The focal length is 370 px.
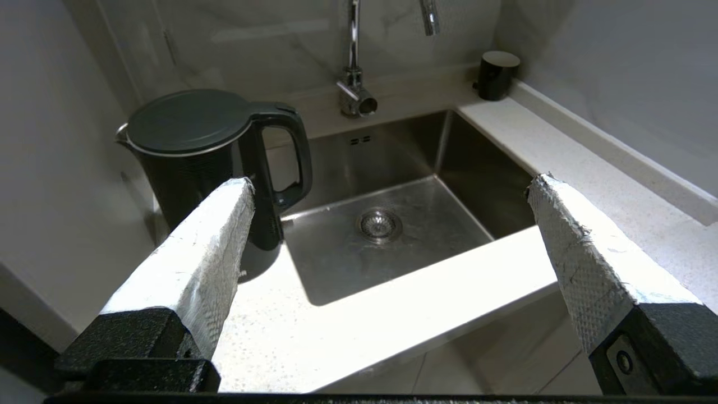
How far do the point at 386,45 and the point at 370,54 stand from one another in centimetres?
4.5

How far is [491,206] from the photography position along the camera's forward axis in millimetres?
866

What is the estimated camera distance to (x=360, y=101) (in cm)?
75.9

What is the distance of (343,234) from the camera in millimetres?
884

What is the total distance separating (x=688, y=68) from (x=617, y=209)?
254 mm

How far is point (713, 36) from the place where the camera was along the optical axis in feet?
1.841

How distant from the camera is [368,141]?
874 millimetres

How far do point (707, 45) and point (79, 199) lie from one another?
86.7cm

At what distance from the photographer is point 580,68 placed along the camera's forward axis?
2.510 feet

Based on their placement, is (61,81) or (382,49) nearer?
(61,81)

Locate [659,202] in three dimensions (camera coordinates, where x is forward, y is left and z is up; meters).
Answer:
(0.669, -0.562, 0.014)

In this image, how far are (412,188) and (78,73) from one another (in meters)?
0.774

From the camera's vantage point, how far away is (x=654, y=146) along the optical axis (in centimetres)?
67.9

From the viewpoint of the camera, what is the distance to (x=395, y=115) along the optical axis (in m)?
0.872

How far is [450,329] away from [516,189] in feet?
1.385

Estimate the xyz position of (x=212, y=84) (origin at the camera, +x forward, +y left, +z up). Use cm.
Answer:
(73.1, 29.4, 25.2)

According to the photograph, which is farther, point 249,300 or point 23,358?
point 249,300

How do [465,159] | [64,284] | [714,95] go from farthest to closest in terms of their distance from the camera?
[465,159] → [714,95] → [64,284]

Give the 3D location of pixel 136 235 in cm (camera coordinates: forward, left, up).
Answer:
(42.5, 26.0, -3.1)

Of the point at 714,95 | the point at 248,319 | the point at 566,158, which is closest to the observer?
the point at 248,319

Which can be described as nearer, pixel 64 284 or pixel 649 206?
pixel 64 284

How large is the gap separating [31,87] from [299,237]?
627mm

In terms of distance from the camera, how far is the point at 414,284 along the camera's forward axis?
0.526 meters
